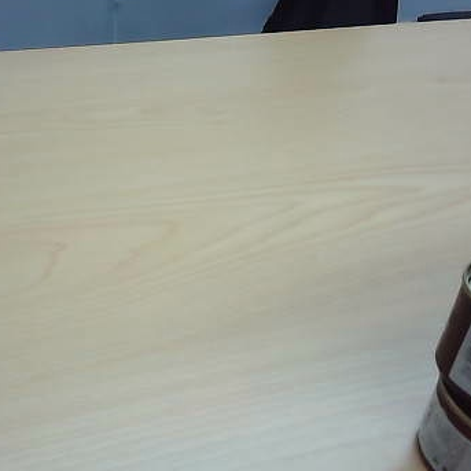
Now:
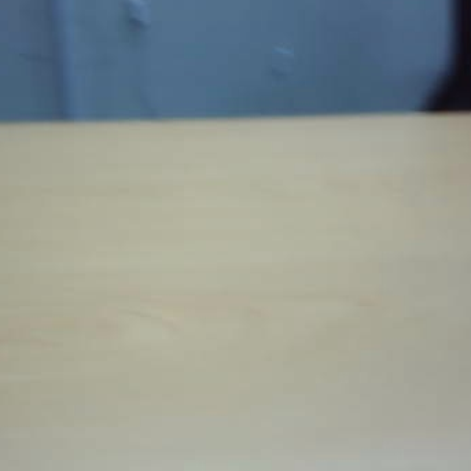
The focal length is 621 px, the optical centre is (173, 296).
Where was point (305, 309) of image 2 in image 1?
[114, 239]
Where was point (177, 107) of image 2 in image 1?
[12, 44]
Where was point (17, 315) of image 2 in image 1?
out of view
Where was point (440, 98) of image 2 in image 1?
[274, 23]
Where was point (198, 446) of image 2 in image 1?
out of view
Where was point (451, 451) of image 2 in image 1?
[248, 360]
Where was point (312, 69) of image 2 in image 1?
out of view
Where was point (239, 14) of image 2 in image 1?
out of view
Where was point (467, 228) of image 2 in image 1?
[276, 144]
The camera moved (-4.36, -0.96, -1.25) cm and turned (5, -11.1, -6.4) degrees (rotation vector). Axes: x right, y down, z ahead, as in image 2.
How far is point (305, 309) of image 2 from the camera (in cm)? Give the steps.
In image 1: (114, 239)
Lens distortion: small
With the camera's turn undone = (114, 239) rotated by (-5, 11.1, 6.4) degrees = (238, 294)
Shift in x = 238 - 305 = -67 px
Pixels from centre = 238 - 173 = 65 px
Depth = (focal length * move right - pixels from centre * move ahead) / shift = (621 * (-4.36) - 65 * (-1.25)) / (-67) = (-2707.56 - (-81.25)) / (-67) = -2626.31 / (-67) = 39.2 cm
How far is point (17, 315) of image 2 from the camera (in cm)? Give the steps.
In image 1: out of view, so can't triangulate
Depth by eye ~ 38.5 cm
